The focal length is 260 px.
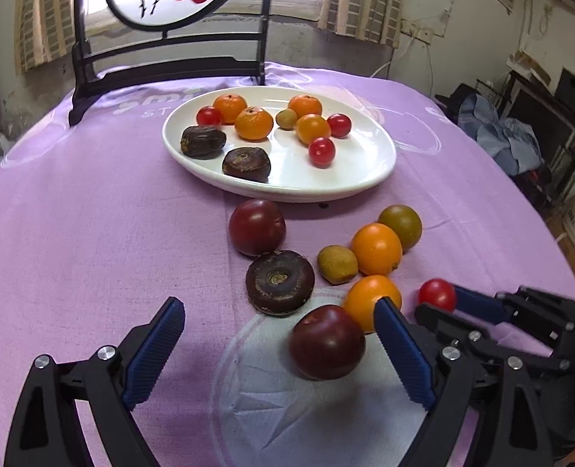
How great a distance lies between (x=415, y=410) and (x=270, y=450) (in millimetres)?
92

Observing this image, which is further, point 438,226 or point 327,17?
point 327,17

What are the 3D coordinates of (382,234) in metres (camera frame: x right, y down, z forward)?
(0.066, 0.001, 0.170)

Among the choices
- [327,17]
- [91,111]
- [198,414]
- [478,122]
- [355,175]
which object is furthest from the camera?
[478,122]

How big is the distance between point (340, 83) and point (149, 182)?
42.7cm

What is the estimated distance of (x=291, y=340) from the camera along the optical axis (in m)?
0.126

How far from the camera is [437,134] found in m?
0.375

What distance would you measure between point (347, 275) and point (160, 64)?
1.496ft

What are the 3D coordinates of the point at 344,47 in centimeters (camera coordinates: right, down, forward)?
(25.1, -79.8, 87.0)

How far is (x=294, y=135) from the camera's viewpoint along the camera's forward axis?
29.4 cm

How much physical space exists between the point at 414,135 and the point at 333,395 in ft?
1.243

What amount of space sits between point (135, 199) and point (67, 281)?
96 mm

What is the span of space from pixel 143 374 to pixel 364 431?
12.2cm

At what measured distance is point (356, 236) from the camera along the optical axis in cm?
17.9

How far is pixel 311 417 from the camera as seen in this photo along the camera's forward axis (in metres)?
0.115

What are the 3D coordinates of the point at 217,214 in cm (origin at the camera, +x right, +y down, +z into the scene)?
(-5.6, -1.6, 20.1)

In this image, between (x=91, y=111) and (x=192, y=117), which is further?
(x=91, y=111)

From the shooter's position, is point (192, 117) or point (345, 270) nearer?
point (345, 270)

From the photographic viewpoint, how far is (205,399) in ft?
0.375

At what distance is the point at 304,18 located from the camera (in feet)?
2.475

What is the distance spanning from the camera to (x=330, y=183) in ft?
0.781

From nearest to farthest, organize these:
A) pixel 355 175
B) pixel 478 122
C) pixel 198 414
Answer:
pixel 198 414 < pixel 355 175 < pixel 478 122

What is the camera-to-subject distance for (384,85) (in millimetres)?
505
